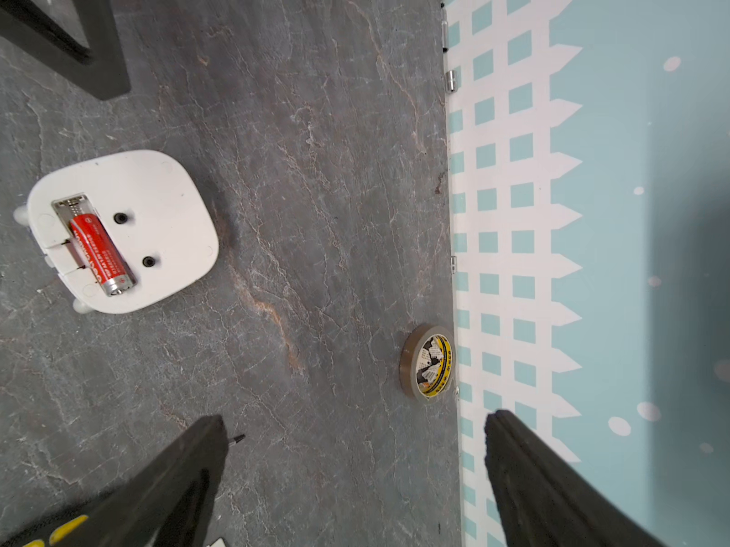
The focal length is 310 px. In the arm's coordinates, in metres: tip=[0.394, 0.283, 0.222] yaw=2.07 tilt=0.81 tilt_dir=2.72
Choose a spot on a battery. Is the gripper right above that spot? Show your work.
Battery: pixel (88, 230)
Going straight down, the gripper lands at: (194, 327)
Error right in the image ≈ -0.066 m
Error up in the image ≈ 0.067 m
Image right, in the arm's axes = (cos(yaw), sin(yaw)) = (cos(2.07), sin(2.07)) = (-0.479, 0.878)
Image up, in the arm's axes = (-sin(yaw), cos(yaw)) = (-0.878, -0.479)
Move = error right × image right + error up × image up = -0.066 × (-0.479, 0.878) + 0.067 × (-0.878, -0.479) = (-0.027, -0.090) m
Target = tip + move = (0.394, 0.283) + (-0.027, -0.090) = (0.367, 0.193) m
Distance to move = √((-0.027)² + (-0.090)²) = 0.094 m
Lined up (within 0.02 m)? 0.094 ≥ 0.02, so no
